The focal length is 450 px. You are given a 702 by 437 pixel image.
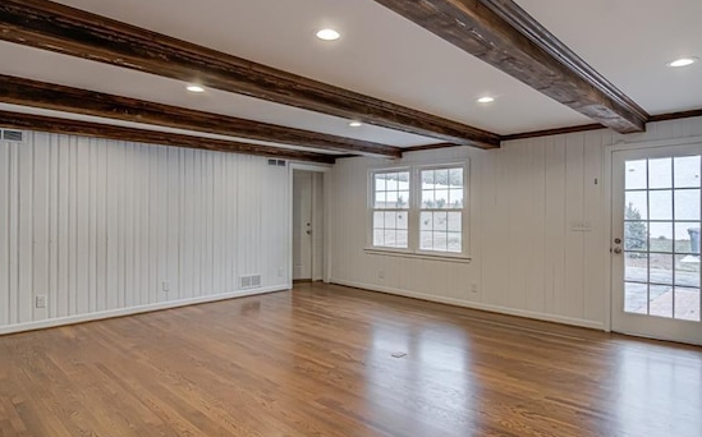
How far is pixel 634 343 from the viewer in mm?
4559

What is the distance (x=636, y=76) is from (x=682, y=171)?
6.09 ft

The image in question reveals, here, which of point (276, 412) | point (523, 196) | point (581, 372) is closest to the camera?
point (276, 412)

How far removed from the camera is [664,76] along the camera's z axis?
3.34 meters

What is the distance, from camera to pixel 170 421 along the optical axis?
2.93 metres

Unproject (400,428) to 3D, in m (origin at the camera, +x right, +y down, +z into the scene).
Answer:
(0.32, 1.32, 2.79)

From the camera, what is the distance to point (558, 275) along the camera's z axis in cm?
546

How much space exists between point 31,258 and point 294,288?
392 centimetres

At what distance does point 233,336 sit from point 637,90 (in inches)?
179

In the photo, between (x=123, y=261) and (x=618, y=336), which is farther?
(x=123, y=261)

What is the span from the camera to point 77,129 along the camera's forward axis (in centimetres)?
526

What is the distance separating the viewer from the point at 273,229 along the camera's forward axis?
770cm

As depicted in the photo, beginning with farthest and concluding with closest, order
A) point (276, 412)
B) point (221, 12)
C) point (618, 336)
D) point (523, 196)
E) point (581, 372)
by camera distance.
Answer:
point (523, 196), point (618, 336), point (581, 372), point (276, 412), point (221, 12)

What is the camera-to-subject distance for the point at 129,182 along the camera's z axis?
5975mm

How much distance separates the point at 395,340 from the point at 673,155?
3.50 m

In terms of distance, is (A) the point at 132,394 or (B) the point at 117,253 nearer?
(A) the point at 132,394

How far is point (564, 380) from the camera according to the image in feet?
11.7

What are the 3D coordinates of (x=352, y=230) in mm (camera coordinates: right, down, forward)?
(29, 223, 8141)

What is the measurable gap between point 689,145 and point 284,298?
5.58 m

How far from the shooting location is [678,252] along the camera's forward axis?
4572mm

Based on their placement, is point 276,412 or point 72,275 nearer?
point 276,412

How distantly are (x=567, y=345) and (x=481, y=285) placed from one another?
70.4 inches

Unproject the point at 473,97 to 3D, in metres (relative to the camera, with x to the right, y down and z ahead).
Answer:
(1.10, -1.08, 3.98)
